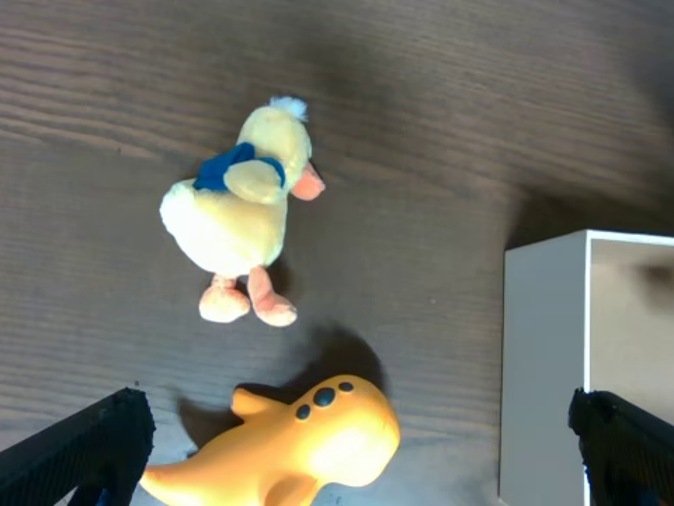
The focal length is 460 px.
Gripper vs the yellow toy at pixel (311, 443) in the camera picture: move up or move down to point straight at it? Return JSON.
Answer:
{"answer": "down"}
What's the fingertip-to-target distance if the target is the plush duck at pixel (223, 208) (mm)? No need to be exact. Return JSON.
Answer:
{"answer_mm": 198}
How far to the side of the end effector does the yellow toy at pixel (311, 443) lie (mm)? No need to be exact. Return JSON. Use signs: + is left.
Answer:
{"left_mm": 28}
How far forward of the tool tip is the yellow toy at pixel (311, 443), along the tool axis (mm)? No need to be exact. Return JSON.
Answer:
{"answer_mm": 116}
